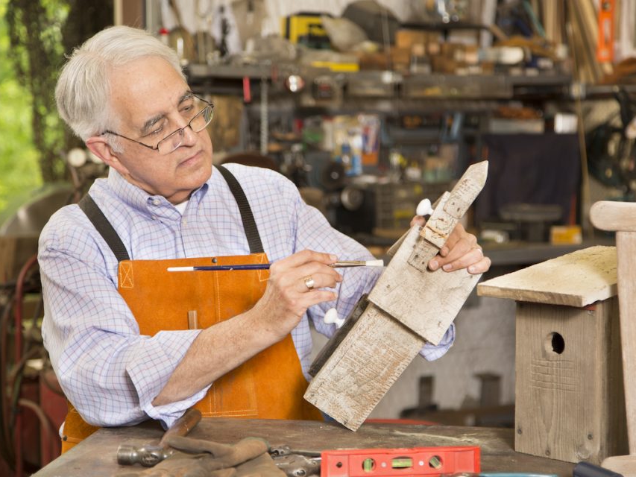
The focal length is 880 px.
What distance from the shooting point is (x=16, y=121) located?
23.5 feet

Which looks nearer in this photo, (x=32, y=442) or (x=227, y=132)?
(x=32, y=442)

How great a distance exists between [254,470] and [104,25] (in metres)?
4.53

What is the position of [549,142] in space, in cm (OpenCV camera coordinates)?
(149, -62, 563)

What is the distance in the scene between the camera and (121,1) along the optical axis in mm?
4739

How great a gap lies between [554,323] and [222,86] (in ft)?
11.8

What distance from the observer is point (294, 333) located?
2275mm

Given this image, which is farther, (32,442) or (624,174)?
(624,174)

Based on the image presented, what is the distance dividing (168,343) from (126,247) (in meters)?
0.38

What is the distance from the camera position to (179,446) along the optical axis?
5.09ft

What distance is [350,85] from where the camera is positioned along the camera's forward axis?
201 inches

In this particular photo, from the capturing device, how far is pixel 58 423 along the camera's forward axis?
365cm

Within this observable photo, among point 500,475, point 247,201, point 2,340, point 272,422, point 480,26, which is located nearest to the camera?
point 500,475

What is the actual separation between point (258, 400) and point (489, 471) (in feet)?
2.33

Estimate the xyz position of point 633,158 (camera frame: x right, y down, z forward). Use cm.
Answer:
(194, -49, 539)

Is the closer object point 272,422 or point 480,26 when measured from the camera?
point 272,422

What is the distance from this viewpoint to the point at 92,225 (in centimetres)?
212

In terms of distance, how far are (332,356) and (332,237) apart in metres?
0.64

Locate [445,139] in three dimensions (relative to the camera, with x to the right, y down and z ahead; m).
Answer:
(0.84, -0.66, 5.81)

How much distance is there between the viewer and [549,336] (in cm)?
166

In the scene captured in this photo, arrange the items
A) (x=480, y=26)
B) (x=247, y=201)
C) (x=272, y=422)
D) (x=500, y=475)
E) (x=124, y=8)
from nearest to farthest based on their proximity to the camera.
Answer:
1. (x=500, y=475)
2. (x=272, y=422)
3. (x=247, y=201)
4. (x=124, y=8)
5. (x=480, y=26)

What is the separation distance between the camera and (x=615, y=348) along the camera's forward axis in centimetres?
165

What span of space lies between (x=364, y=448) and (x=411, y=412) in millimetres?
2775
